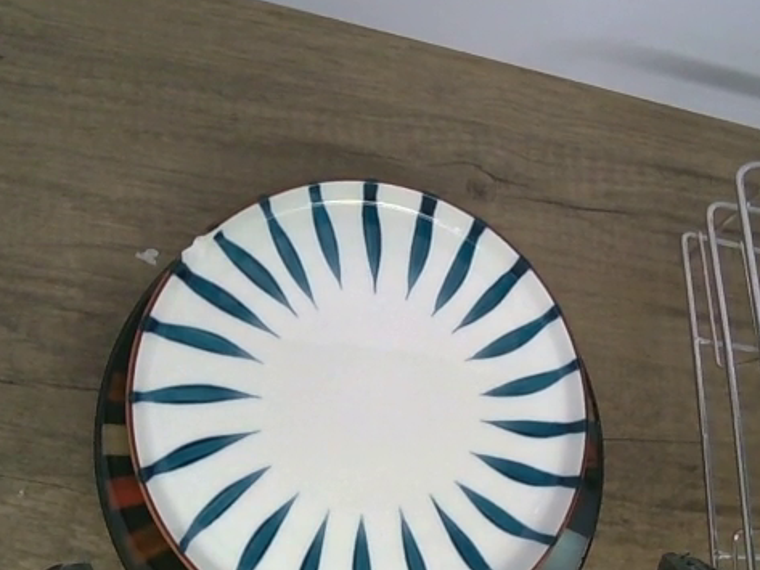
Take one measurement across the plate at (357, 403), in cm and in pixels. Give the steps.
Real size: about 19.9 cm
Opposite edges: (136, 458), (578, 370)
Size in the image = sqrt((578 - 136)^2 + (458 - 370)^2) = 451 px
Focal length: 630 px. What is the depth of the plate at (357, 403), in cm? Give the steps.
Distance = focal length * real size / size in the image = 630 * 19.9 / 451 = 27.8 cm
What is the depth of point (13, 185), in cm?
28.7
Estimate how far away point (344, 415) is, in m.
0.276
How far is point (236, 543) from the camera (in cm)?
25.0
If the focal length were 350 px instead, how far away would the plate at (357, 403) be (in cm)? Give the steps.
Distance = focal length * real size / size in the image = 350 * 19.9 / 451 = 15.4 cm
